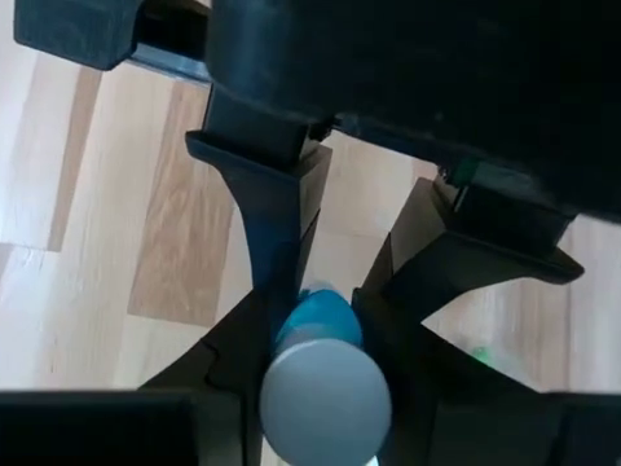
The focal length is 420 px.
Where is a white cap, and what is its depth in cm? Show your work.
Pixel: (326, 396)
Edges: (260, 402), (390, 402)
Size in pixels = 390 − 260 = 130 px
True size ≈ 2.1 cm
Distance = focal length × true size ÷ size in pixels = 420 × 2.1 ÷ 130 = 6.8 cm
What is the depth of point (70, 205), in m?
0.225
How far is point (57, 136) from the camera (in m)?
0.233
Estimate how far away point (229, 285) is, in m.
0.208
